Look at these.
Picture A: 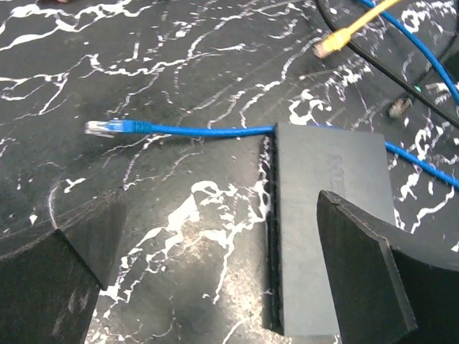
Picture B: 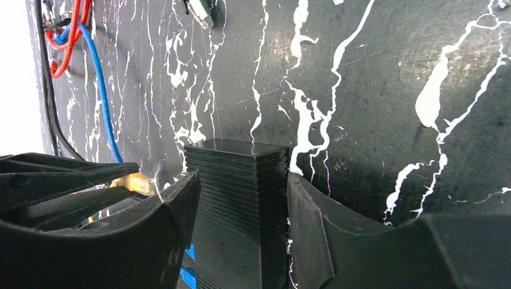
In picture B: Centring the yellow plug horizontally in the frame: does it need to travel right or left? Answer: right
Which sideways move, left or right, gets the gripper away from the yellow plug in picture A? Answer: left
